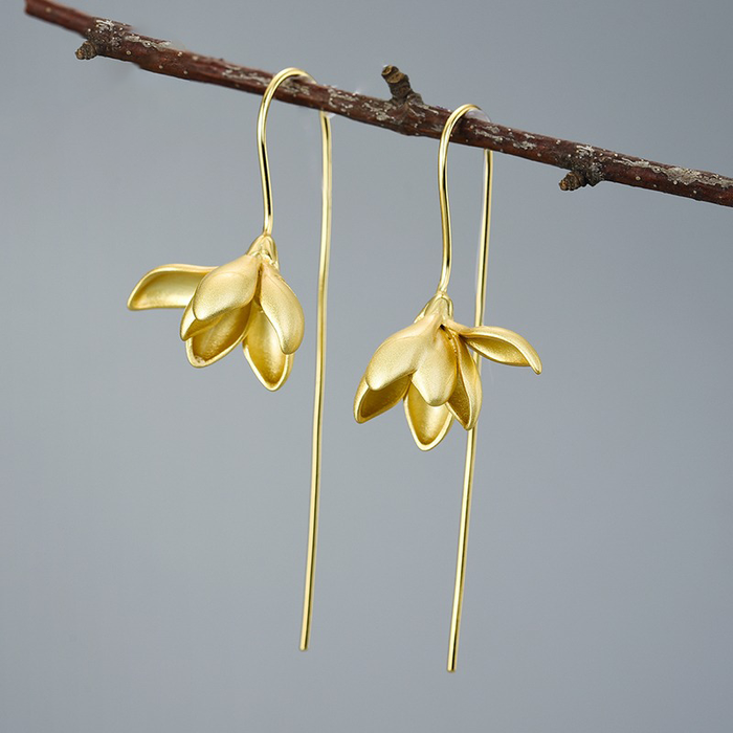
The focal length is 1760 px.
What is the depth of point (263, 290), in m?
0.162
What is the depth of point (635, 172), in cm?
16.5
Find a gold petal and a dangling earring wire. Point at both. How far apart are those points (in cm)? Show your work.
Gold petal: pixel (465, 386), depth: about 16.0 cm
Dangling earring wire: pixel (319, 324), depth: about 17.3 cm
Gap in the image plane: about 1.5 cm
Depth gap = 17.3 - 16.0 = 1.3 cm
Total distance = sqrt(gap in the image plane^2 + depth gap^2) = sqrt(1.5^2 + 1.3^2) = 2.0 cm
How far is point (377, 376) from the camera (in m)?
0.157
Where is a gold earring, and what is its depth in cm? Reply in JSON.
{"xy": [253, 311], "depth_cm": 17.0}
